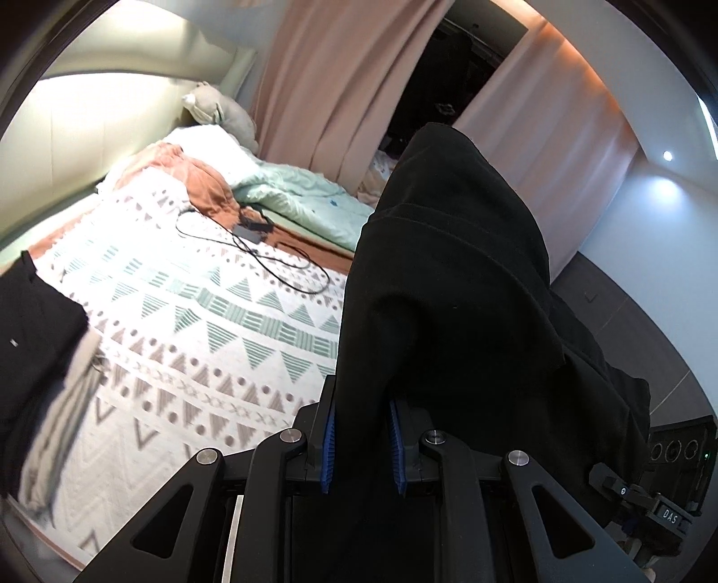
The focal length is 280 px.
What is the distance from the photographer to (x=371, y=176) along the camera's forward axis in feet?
4.233

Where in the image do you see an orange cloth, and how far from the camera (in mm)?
(202, 184), 672 mm

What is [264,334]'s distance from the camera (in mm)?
523

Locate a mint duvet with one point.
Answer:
(305, 202)

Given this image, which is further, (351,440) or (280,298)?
(280,298)

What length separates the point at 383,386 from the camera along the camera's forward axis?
95 mm

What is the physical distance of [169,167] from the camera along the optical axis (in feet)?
1.946

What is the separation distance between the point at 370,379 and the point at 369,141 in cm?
135.9

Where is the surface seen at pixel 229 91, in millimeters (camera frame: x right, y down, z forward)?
(-674, -1138, 967)

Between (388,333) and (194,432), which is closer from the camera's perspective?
(388,333)

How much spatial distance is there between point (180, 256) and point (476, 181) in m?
0.635

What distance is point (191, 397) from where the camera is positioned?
34.0cm

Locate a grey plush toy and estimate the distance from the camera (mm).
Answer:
(220, 112), 782 mm

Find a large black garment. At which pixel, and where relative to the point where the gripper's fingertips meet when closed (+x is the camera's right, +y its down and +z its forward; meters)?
(449, 278), offset (0.033, -0.047, -0.033)

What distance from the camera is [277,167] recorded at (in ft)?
3.485

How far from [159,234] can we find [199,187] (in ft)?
0.716

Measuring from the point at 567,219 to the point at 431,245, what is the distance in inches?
79.60

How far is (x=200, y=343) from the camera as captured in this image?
42.2 centimetres

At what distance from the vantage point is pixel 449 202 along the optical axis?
12.0cm

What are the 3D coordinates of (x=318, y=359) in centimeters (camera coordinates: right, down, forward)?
(-8.5, 9.7, 54.9)

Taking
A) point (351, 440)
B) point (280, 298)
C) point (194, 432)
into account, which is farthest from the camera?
point (280, 298)
